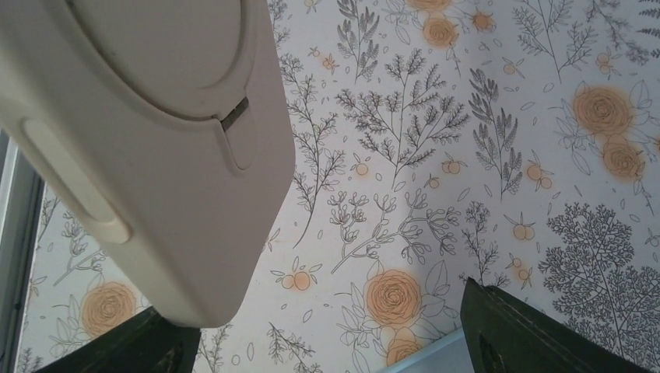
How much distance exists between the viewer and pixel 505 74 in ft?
0.888

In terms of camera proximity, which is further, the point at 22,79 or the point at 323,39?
the point at 323,39

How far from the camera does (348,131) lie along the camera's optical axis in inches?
10.36

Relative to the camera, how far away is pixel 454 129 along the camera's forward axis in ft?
0.856

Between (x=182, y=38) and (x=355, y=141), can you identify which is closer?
(x=182, y=38)

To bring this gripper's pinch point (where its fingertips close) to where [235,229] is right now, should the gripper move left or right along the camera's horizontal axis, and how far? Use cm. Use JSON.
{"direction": "left", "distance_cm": 2.7}

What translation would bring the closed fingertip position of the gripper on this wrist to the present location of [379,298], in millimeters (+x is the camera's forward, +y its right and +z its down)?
(139, 32, 42)

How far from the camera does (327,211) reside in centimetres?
24.9

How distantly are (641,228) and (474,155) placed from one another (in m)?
0.128

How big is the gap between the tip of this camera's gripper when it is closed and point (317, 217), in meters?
0.154

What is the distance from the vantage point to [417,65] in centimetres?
27.5

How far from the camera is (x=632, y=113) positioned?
26.0 cm

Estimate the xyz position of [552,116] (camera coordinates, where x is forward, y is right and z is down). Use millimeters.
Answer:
(261, 175, -57)

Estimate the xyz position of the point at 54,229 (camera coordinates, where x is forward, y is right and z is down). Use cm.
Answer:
(25.2, -21.1, 3.1)

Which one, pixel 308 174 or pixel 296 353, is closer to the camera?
pixel 296 353

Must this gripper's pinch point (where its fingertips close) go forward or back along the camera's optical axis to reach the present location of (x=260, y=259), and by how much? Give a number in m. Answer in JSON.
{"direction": "forward", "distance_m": 0.147}

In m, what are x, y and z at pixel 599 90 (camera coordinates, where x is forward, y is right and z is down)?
(0.265, 0.215, -0.079)

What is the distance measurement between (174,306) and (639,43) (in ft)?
1.248

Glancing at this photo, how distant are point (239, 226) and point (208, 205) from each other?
0.015m

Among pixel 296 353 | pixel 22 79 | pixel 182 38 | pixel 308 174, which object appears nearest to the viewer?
pixel 22 79

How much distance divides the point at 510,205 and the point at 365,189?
10.8 centimetres

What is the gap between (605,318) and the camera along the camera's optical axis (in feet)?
0.742

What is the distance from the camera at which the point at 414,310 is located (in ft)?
0.759

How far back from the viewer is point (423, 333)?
0.228m

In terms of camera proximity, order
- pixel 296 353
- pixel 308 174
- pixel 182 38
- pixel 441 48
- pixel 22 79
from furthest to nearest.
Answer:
pixel 441 48 → pixel 308 174 → pixel 296 353 → pixel 182 38 → pixel 22 79

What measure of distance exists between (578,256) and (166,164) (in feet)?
0.903

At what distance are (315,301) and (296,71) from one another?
7.21 inches
